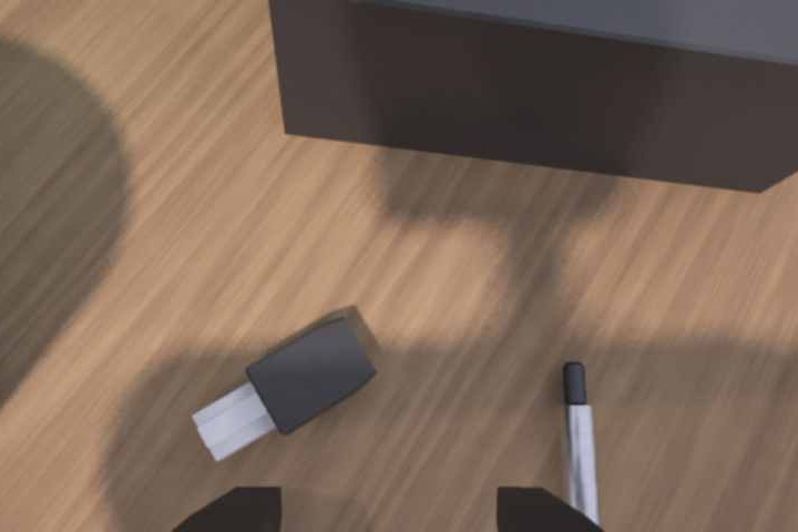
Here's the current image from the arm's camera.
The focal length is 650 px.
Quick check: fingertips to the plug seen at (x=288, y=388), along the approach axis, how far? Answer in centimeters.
About 3 centimeters.
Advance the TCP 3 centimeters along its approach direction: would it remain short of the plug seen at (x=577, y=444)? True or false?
True.
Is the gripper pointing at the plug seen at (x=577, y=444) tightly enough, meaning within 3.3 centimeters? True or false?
False.
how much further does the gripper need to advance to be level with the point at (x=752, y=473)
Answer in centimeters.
About 5 centimeters.
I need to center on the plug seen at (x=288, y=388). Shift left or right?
Left.
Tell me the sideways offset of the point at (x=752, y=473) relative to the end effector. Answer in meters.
Right by 0.09 meters.
